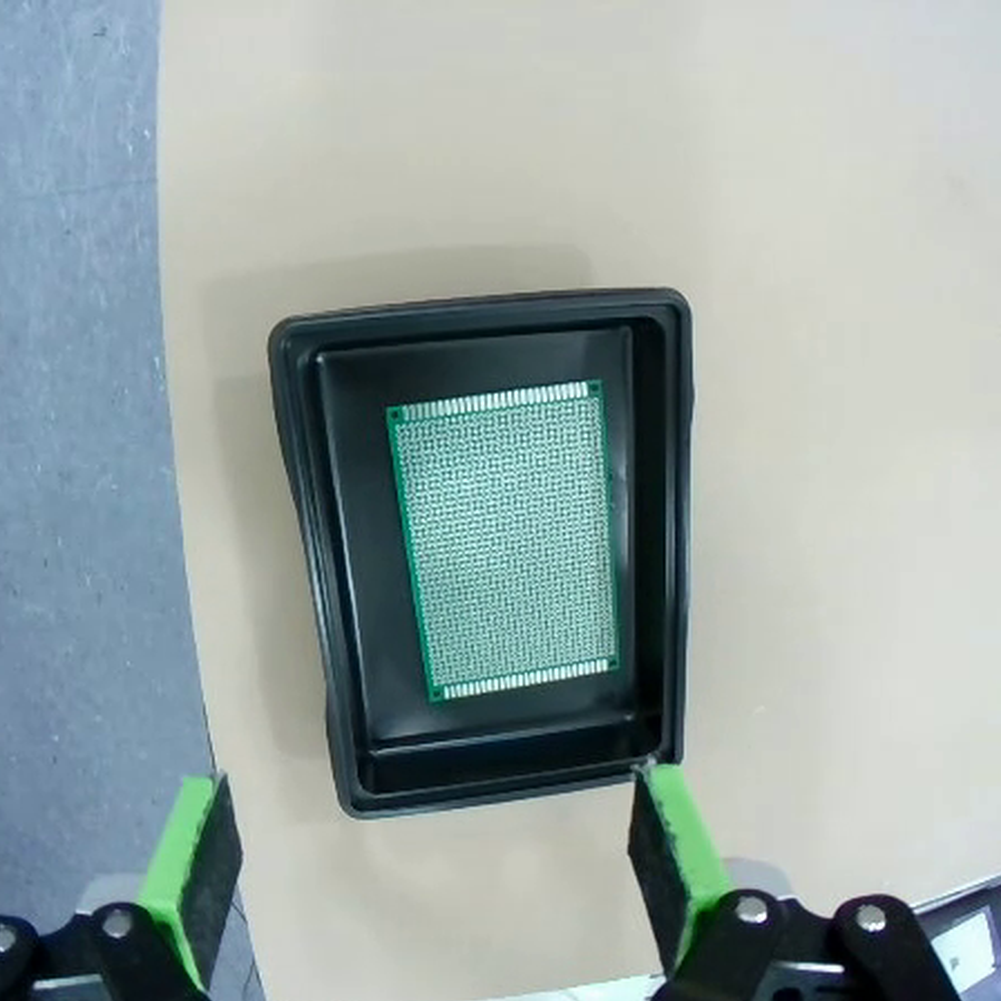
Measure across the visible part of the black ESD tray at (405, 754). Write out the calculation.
Real size ≈ 13.1 cm
Edges: (309, 569), (687, 530)
Size in pixels = √((687 - 309)² + (569 - 530)²) = 380 px
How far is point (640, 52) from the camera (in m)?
0.25
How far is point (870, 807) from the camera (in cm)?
37.3
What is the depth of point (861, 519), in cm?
31.9
